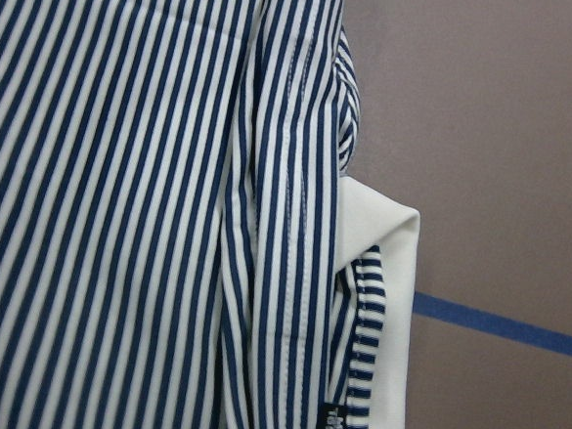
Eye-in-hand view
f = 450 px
Tell me the distance from the viewpoint to point (489, 112). Give it in millimeters. A rough figure will do. Reply in plain English.
From the viewpoint of this photo, point (489, 112) is 260 mm away.
Work out how far point (277, 426) is from the camera's viewpoint. Give it in millimeters. A rough figure will do. Reply in plain English.
In camera coordinates, point (277, 426) has a depth of 163 mm.
please estimate depth for point (203, 392)
Give it in millimeters. A rough figure will do. Reply in plain English.
The distance from the camera to point (203, 392) is 165 mm.
depth from camera for point (287, 96)
Give it in millimeters. A rough figure will do. Reply in plain English.
The depth of point (287, 96) is 192 mm.
